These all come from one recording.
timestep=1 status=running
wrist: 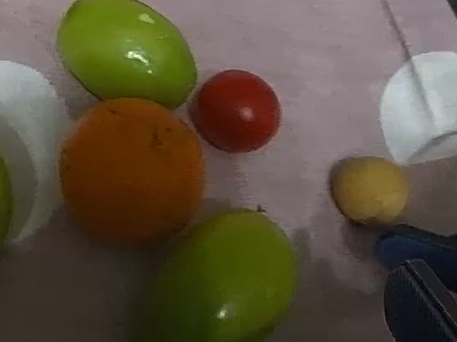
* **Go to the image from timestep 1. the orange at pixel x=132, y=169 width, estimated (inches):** 1.6
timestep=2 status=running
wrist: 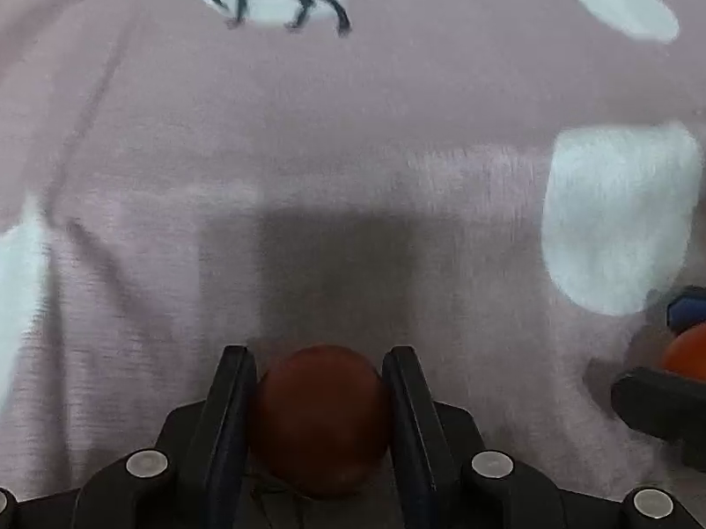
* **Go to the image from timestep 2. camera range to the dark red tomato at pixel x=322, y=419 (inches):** 3.8
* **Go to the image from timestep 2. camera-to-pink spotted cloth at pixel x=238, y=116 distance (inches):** 6.9
